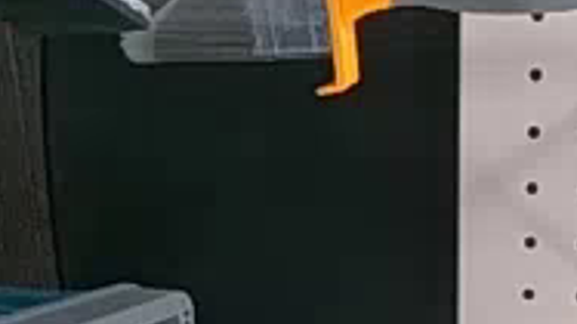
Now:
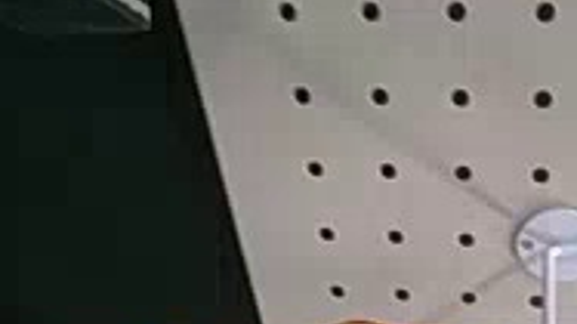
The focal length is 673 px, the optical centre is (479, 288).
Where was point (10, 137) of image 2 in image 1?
[301, 269]
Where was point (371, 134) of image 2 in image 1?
[574, 270]
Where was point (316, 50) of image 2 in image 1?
[546, 213]
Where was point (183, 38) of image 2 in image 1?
[450, 205]
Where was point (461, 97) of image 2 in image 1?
out of view
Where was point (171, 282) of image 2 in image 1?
out of view
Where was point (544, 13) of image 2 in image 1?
out of view
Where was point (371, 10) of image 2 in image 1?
out of view
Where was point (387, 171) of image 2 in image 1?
out of view
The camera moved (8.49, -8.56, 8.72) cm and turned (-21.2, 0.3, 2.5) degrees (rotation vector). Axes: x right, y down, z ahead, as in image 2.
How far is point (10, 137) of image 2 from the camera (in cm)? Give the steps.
In image 1: (301, 269)
Lens distortion: small
Without the rotation = (301, 269) rotated by (21.2, -0.3, -2.5) degrees = (276, 14)
Shift in x = 276 - 10 = 266 px
Pixels from centre = 276 - 479 = -203 px
Depth = (focal length * move right - pixels from centre * move ahead) / shift = (673 * 8.49 - (-203) * 8.72) / 266 = (5713.77 - (-1770.16)) / 266 = 7483.93 / 266 = 28.1 cm
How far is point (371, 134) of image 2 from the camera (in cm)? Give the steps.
In image 1: (574, 270)
Lens distortion: small
Without the rotation = (574, 270) rotated by (21.2, -0.3, -2.5) degrees = (572, 2)
Shift in x = 572 - 371 = 201 px
Pixels from centre = 572 - 479 = 93 px
Depth = (focal length * move right - pixels from centre * move ahead) / shift = (673 * 8.49 - 93 * 8.72) / 201 = (5713.77 - 810.96) / 201 = 4902.81 / 201 = 24.4 cm
